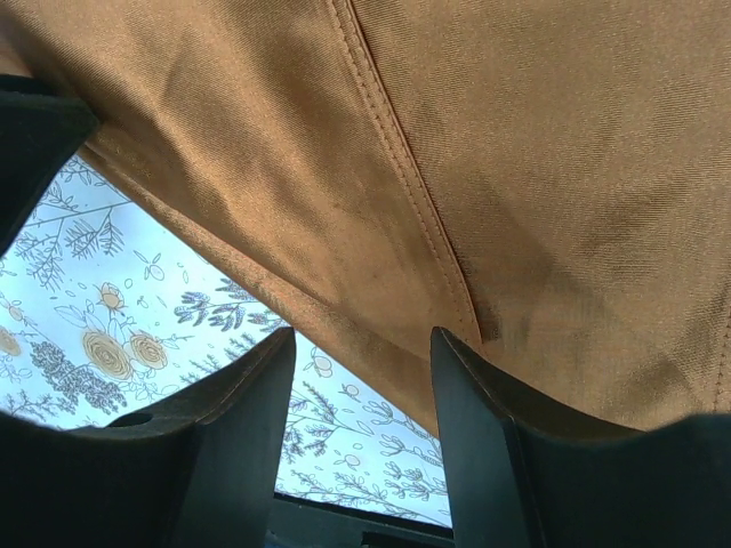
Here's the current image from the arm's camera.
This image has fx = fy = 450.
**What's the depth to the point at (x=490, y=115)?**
Somewhere near 0.142 meters.

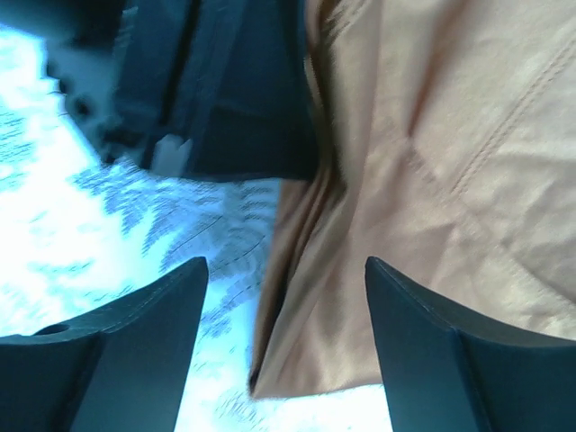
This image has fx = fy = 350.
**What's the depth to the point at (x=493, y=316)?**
Somewhere near 0.202 meters.

